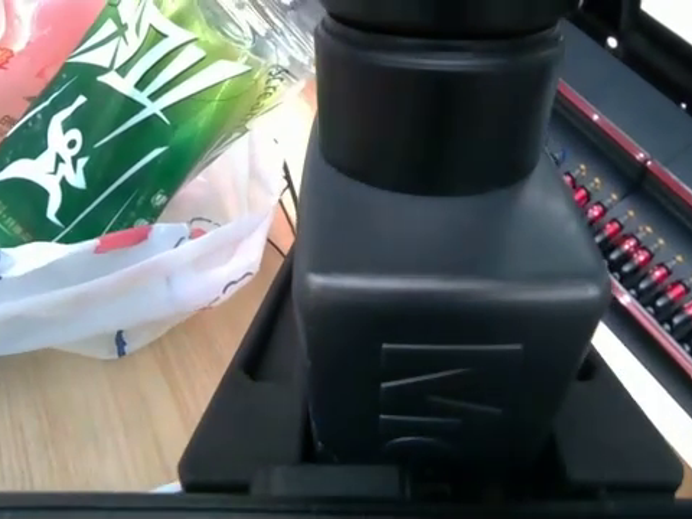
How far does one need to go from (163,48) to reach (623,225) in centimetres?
224.0

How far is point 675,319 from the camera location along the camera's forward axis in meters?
1.792

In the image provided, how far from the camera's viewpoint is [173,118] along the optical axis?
0.559ft

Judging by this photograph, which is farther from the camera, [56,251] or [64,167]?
[64,167]

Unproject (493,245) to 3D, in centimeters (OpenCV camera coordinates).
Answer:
(1.7, -0.2, 5.4)

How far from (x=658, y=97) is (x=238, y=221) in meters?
2.565

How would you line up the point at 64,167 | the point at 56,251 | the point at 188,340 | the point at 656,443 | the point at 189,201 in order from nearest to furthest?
1. the point at 656,443
2. the point at 56,251
3. the point at 64,167
4. the point at 189,201
5. the point at 188,340

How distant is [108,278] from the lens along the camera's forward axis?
161 mm

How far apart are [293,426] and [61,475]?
0.143m

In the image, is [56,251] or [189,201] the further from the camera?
[189,201]

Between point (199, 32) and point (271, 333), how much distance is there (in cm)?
11.5

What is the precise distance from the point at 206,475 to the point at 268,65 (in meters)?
0.139

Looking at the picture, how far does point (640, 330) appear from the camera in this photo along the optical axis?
1.818 metres

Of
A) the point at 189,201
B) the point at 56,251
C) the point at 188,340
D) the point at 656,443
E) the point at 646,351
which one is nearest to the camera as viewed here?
the point at 656,443

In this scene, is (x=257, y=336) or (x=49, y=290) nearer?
(x=257, y=336)

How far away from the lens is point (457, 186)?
0.195 feet

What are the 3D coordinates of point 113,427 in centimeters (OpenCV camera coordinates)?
(-9.5, 6.9, 19.7)

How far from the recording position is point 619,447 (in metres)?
0.067

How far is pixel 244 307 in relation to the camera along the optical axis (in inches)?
13.41

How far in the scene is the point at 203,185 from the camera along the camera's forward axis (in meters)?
0.233

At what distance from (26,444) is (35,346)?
0.121 ft

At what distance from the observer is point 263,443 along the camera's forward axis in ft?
0.224

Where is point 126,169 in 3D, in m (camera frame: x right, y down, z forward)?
(-0.081, -0.033, 0.177)
